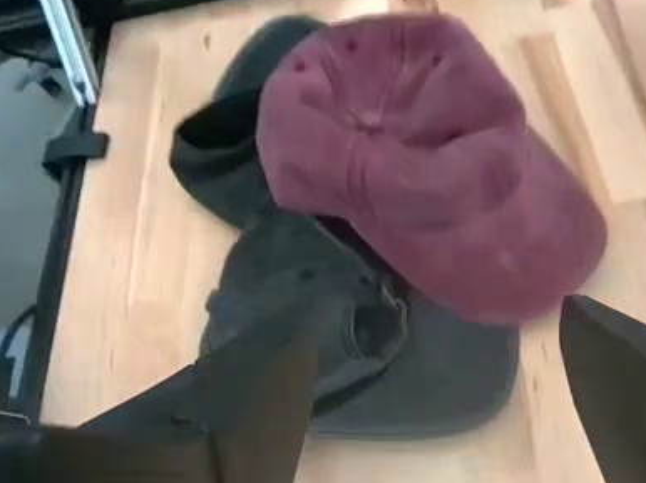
If a banner gradually covered the image from the bottom up, which of the maroon cap at column 404, row 152 or the hat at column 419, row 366 would be hidden first?
the hat

Which has less clearance from the photo's top edge, the maroon cap at column 404, row 152 or the hat?
the maroon cap

